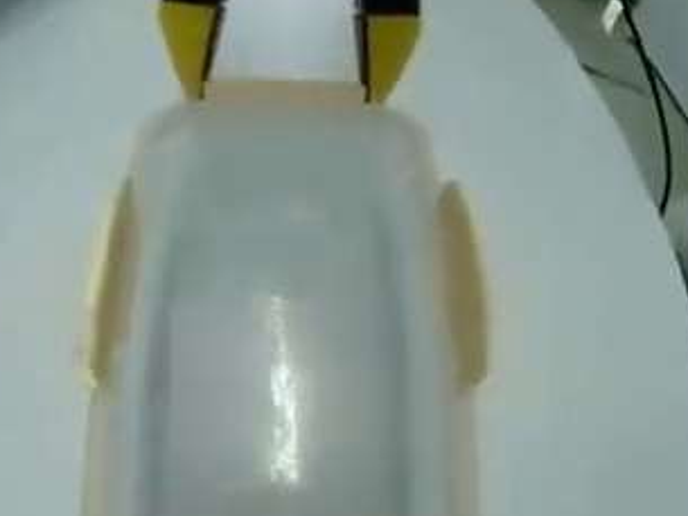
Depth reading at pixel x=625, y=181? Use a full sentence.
From where the picture was taken, pixel x=625, y=181 is about 301 mm away.

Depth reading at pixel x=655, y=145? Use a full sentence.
From where the picture was taken, pixel x=655, y=145 is about 1710 mm away.

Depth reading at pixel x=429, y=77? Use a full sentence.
From where the picture was taken, pixel x=429, y=77 is about 319 mm away.

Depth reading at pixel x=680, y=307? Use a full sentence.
From where the picture was taken, pixel x=680, y=307 is about 254 mm away.

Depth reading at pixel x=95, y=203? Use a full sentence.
From where the picture was taken, pixel x=95, y=203 is about 233 mm away.

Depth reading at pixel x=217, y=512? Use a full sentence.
From where the picture was taken, pixel x=217, y=512 is about 157 mm away.

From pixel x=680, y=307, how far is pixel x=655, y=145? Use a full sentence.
The distance from pixel x=680, y=307 to pixel x=655, y=145 is 1931 mm.

